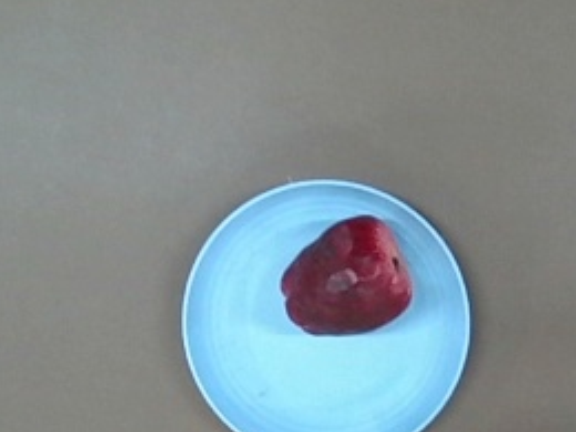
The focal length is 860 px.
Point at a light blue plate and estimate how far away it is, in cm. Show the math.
Pixel: (315, 399)
Edges: (182, 322), (468, 322)
Size in the image = 468 − 182 = 286 px
True size ≈ 19.8 cm
Depth = focal length × true size / size in the image = 860 × 19.8 / 286 = 59.5 cm
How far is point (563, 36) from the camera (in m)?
0.585
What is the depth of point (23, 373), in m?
0.623
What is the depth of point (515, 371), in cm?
62.3
